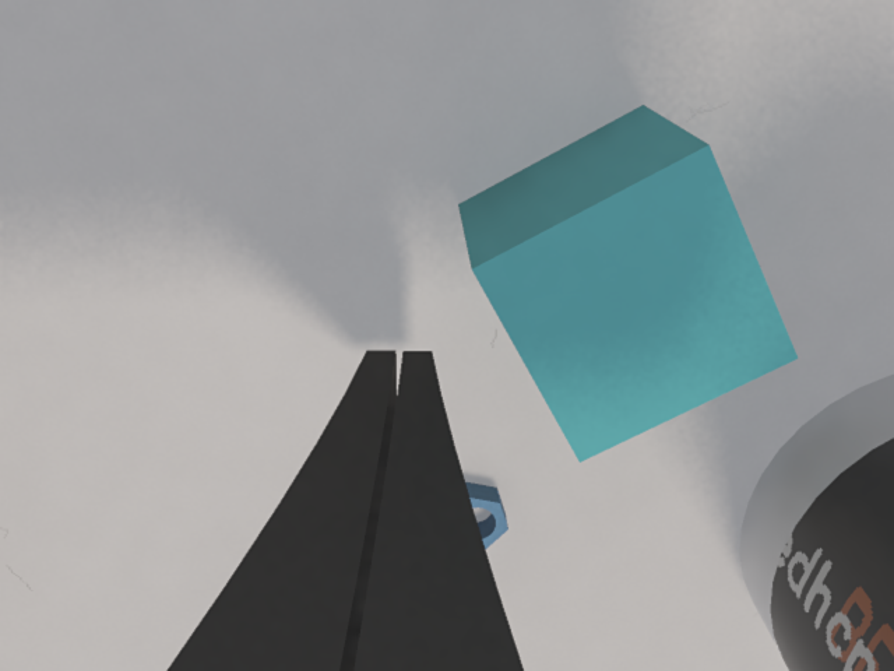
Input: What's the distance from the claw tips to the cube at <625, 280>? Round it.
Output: 4 cm
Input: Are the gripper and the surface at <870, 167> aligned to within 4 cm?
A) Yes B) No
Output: B) No
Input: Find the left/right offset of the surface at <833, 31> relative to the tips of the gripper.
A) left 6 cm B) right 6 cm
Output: B) right 6 cm
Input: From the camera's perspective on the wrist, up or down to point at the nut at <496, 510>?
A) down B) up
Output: A) down
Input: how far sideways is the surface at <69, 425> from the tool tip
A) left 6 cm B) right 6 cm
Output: A) left 6 cm
